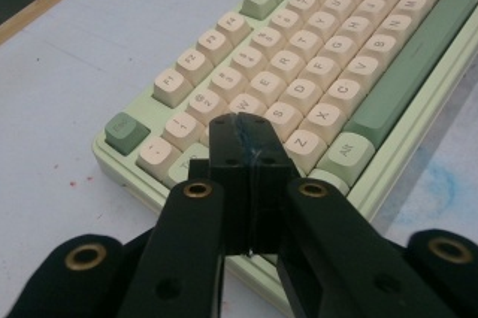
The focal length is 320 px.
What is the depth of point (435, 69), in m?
0.164
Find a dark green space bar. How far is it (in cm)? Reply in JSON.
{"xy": [374, 118], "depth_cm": 14.9}
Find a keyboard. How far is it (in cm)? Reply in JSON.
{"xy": [336, 58], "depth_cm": 17.6}
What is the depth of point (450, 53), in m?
0.167
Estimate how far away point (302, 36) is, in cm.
18.7
